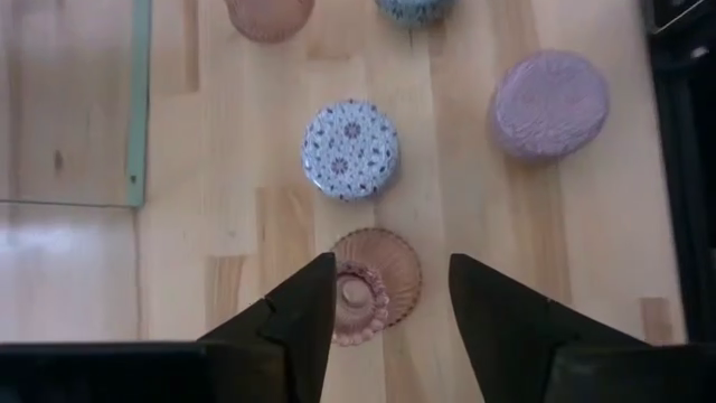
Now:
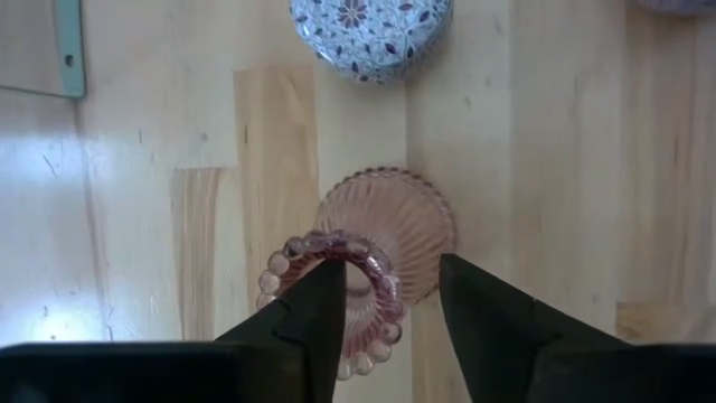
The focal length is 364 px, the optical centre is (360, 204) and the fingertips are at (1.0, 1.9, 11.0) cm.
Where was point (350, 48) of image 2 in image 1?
[339, 186]
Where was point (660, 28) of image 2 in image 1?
[527, 172]
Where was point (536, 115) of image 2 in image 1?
[459, 221]
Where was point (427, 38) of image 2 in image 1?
[384, 181]
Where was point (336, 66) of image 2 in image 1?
[330, 196]
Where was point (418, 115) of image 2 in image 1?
[383, 222]
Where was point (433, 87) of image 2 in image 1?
[392, 203]
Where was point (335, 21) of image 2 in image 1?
[329, 170]
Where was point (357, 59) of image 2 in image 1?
[343, 193]
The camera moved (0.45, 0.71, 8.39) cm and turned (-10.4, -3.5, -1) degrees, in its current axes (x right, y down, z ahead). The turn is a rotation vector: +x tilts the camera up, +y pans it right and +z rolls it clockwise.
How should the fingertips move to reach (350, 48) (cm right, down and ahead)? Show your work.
In image 1: (339, 186)
Lens distortion: small
With the camera's turn undone = (339, 186) rotated by (10.4, 3.5, 1) degrees = (362, 118)
Parallax in y = 118 - 48 = 70 px
Pixels from centre = 118 - 204 = -86 px
Depth = (focal length * move down - pixels from centre * move ahead) / parallax = (364 * 0.71 - (-86) * 8.39) / 70 = (258.44 - (-721.54)) / 70 = 979.98 / 70 = 14.0 cm
Right of the camera = (x - centre x) * depth / focal length = (350 - 360) * 14.0 / 364 = -0.4 cm
Down from the camera = (y - centre y) * depth / focal length = (48 - 204) * 14.0 / 364 = -6.0 cm
From the fingertips = (right, down, depth) - fingertips = (-0.4, -6.0, 14.0) - (1.0, 1.9, 11.0) = (-1.4, -7.9, 3.0) cm
Would closing now pinch that exact spot? no
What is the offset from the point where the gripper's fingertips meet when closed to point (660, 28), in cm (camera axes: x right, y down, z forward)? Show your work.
In image 1: (527, 172)
Lens distortion: small
With the camera's turn undone = (527, 172) rotated by (10.4, 3.5, 1) degrees = (562, 105)
Parallax in x = 562 - 660 = -98 px
Pixels from centre = 562 - 360 = 202 px
Depth = (focal length * move right - pixels from centre * move ahead) / parallax = (364 * 0.45 - 202 * 8.39) / (-98) = (163.8 - 1694.78) / (-98) = -1530.98 / (-98) = 15.6 cm
Right of the camera ~ 13.0 cm
Down from the camera ~ -7.7 cm
From the fingertips = (right, down, depth) - fingertips = (13.0, -7.7, 15.6) - (1.0, 1.9, 11.0) = (12.0, -9.6, 4.6) cm
Would closing now pinch that exact spot? no
